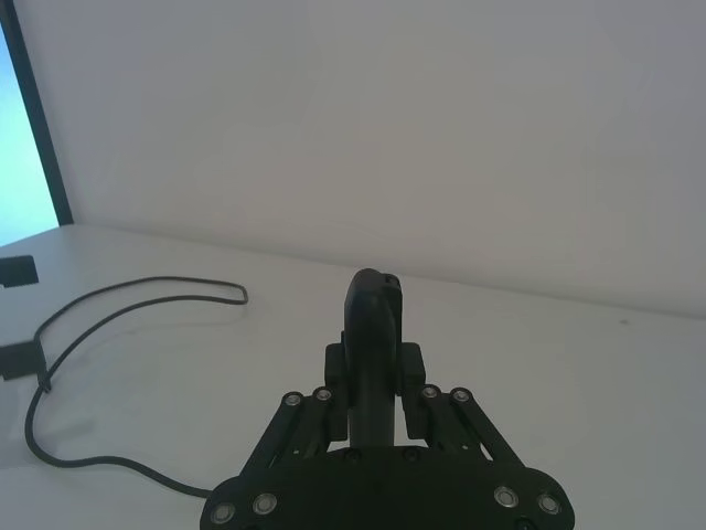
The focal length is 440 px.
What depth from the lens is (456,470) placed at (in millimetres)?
109

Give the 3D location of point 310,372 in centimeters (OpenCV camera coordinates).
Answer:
(-4.4, 10.6, 42.6)

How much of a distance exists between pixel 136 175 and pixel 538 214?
638 mm

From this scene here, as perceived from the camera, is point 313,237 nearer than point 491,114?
No

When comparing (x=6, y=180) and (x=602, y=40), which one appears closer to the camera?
(x=602, y=40)

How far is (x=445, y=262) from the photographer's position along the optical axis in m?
0.630

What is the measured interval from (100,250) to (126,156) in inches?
6.45

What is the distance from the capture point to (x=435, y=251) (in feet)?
2.060

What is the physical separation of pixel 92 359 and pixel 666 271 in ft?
2.227

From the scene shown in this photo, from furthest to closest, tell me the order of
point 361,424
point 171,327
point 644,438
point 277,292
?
point 277,292 → point 171,327 → point 644,438 → point 361,424

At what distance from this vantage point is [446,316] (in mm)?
525

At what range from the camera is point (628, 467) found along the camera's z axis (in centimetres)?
33.9

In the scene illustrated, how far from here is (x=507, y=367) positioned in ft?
1.454

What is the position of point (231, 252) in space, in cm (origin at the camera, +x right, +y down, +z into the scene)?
(-19.9, -2.0, 69.5)

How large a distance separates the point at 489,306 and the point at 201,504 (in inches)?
15.42

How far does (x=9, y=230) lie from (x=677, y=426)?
1.036m

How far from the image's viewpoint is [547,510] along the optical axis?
9.7cm

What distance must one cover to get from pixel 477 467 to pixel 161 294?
53.4 centimetres

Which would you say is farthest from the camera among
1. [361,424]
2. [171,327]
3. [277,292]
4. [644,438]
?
[277,292]

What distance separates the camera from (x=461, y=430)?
0.137 metres

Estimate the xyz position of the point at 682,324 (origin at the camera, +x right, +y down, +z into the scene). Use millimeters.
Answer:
(407, 73, 534)

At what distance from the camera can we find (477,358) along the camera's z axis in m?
0.456

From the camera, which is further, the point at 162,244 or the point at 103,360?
the point at 162,244
